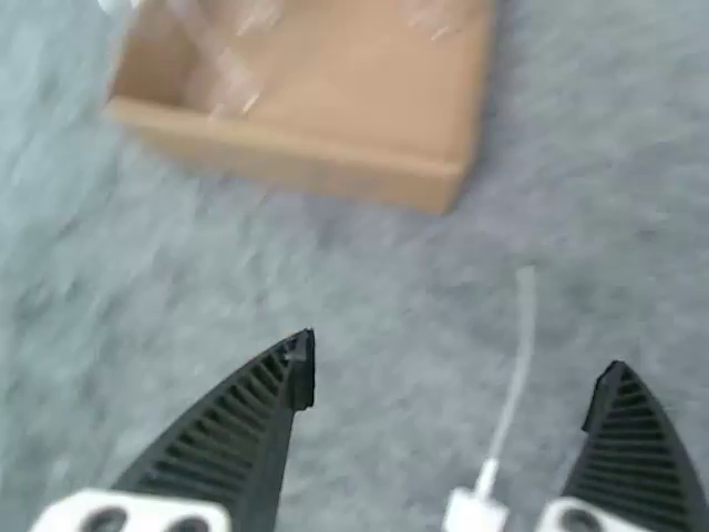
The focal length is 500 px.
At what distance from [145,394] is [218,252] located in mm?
78

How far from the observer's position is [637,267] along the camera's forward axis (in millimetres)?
245

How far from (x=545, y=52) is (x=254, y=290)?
0.20 metres

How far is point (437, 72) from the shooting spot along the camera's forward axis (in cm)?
27.9

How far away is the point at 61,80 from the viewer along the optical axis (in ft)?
0.96

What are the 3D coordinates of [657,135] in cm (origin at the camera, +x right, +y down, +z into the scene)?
(15.3, -6.8, 26.1)

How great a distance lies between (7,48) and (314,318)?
0.26m

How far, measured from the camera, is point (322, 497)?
0.23m

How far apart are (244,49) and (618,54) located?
21.0 centimetres

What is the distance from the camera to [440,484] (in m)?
0.23

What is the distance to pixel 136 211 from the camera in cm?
26.9

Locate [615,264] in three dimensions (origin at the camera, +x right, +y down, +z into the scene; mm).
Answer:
(123, -1, 246)

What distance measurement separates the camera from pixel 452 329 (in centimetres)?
24.3

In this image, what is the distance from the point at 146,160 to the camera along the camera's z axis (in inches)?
10.86

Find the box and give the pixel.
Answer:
(300, 166)
